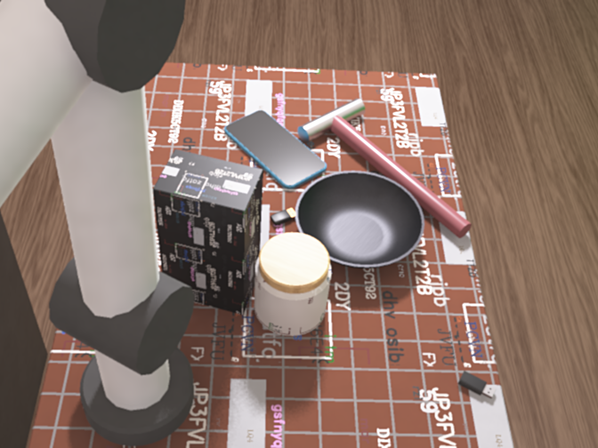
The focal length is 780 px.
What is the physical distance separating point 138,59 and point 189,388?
434 mm

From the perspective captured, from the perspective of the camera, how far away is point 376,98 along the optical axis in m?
1.21

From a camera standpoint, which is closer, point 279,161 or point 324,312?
point 324,312

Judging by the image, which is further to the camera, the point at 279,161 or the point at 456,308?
the point at 279,161

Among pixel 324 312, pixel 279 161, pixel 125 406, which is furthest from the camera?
pixel 279 161

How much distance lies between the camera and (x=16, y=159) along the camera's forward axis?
0.44m

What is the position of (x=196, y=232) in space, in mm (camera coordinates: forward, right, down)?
(833, -110, 9)

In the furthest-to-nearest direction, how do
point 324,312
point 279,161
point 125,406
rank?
1. point 279,161
2. point 324,312
3. point 125,406

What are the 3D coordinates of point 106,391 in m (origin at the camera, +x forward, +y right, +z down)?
(0.792, -0.197, 0.171)

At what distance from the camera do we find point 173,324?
28.13 inches

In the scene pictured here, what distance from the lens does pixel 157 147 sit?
110.8 centimetres

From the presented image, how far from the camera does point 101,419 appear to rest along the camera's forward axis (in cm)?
78.7

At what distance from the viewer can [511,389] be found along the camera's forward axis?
1917 millimetres

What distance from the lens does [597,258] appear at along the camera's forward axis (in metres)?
2.22

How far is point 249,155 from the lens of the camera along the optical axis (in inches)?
43.47

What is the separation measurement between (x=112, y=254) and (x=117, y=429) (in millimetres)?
251

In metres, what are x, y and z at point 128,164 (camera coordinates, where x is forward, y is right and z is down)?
(0.558, -0.123, -0.043)

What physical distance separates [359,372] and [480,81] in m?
2.06

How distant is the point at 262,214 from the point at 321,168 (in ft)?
0.38

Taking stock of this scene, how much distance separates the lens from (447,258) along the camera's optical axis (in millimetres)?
1004

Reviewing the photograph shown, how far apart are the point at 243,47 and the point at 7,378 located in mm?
1578

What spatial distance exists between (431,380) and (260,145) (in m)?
0.42
